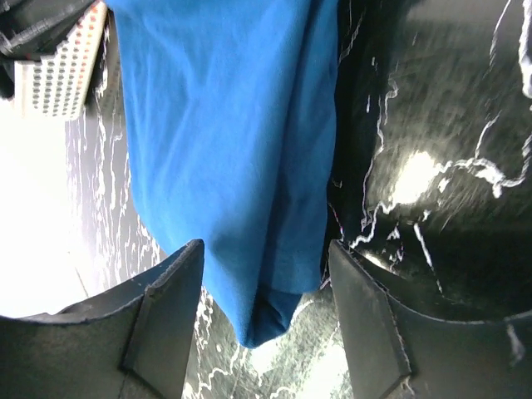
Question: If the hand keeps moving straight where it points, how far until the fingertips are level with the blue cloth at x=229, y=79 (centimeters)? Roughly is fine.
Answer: 7 centimeters in the pointing direction.

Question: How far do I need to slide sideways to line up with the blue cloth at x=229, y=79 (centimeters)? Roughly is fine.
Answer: Around 2 centimeters to the left.

